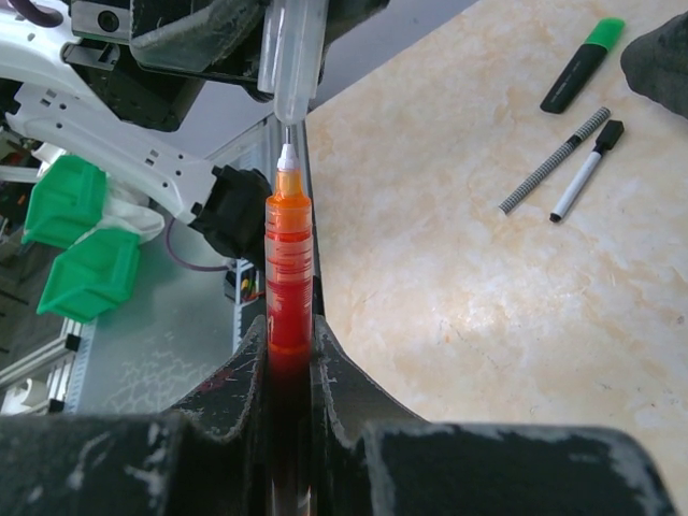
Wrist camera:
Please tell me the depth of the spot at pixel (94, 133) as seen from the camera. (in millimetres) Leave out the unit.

425

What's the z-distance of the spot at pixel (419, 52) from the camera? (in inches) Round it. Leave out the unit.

26

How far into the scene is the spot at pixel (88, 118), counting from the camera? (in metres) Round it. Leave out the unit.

0.42

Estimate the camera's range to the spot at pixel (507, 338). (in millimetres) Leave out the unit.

401

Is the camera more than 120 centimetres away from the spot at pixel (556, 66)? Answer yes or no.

No.

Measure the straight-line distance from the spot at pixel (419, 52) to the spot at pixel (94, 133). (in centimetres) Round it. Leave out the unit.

44

